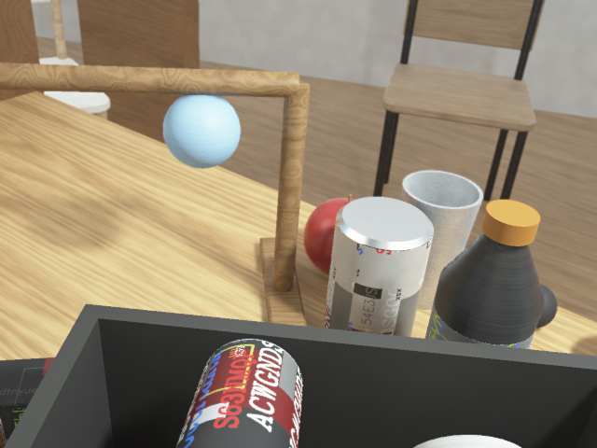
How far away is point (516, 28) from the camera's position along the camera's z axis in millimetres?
2029

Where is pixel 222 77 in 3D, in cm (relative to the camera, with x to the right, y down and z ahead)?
(-5.4, -10.4, 44.8)

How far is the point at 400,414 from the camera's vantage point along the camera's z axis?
36.9cm

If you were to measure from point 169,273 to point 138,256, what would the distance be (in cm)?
4.1

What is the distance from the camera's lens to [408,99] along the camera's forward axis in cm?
186.7

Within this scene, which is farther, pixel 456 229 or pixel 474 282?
pixel 456 229

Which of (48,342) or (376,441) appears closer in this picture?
(376,441)

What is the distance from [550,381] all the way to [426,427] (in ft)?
0.248

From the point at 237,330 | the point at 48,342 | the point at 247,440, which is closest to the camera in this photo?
the point at 247,440

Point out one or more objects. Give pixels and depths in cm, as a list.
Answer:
- can [377,266]: 45.9 cm
- ball [201,131]: 44.5 cm

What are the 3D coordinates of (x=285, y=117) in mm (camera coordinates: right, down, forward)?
(-9, -79, 470)

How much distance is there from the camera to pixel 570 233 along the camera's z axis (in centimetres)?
218.0

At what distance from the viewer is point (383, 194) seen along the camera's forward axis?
2.324 metres

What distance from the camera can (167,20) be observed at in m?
2.048

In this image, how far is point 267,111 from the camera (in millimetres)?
2927

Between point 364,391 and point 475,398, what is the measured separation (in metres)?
0.062

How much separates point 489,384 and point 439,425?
4.2 cm

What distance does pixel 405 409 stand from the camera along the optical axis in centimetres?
36.6
